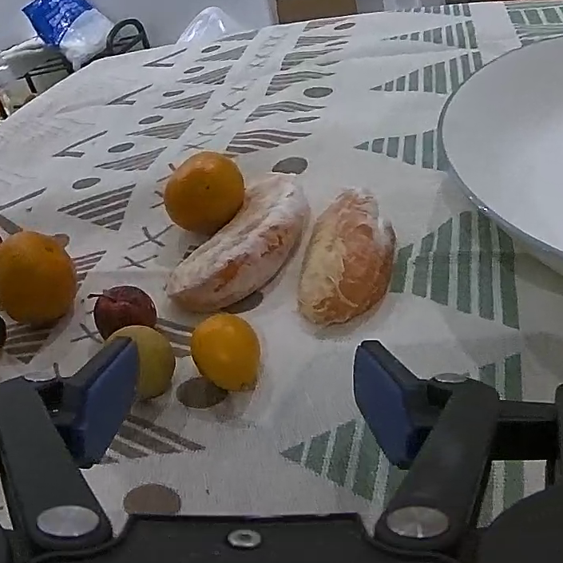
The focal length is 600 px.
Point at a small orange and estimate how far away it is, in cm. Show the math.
Location: (225, 350)
Opposite edges: (225, 313), (225, 392)
Size in pixels = 392 - 313 = 79 px
Physical size ≈ 2.7 cm
Depth = focal length * physical size / size in pixels = 600 * 2.7 / 79 = 20.5 cm
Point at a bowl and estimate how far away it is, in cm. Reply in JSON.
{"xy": [532, 191], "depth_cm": 23.1}
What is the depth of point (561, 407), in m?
0.079
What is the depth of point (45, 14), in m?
1.836
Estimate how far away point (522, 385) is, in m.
0.164
